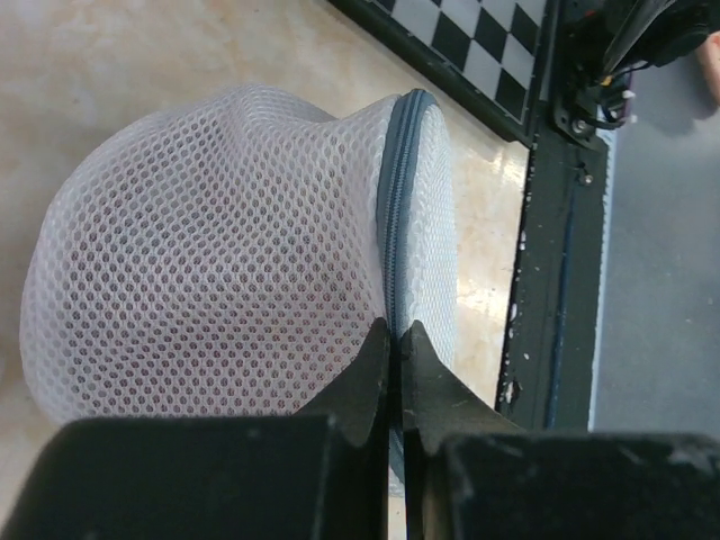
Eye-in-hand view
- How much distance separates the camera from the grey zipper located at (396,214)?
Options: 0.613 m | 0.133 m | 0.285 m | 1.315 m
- 0.133 m
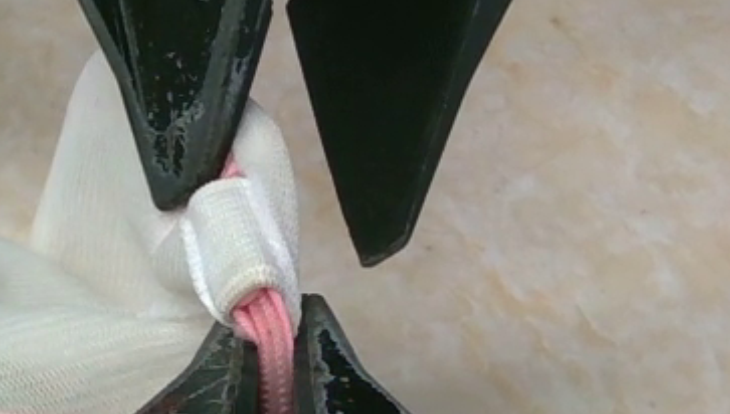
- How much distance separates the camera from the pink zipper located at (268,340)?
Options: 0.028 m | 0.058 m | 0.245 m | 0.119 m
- 0.119 m
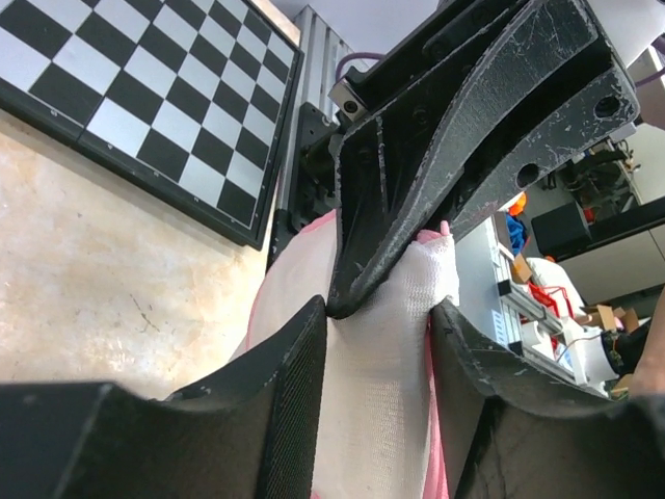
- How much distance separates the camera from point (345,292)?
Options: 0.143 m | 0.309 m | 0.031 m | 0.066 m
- 0.143 m
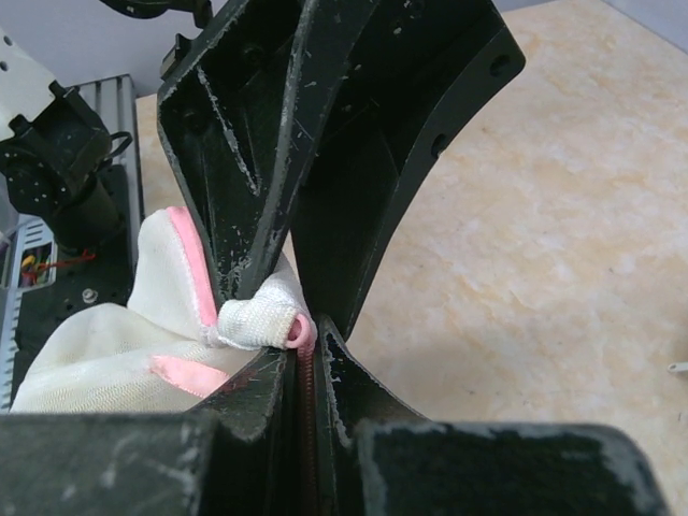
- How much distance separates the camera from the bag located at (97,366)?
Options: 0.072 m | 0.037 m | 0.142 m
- 0.142 m
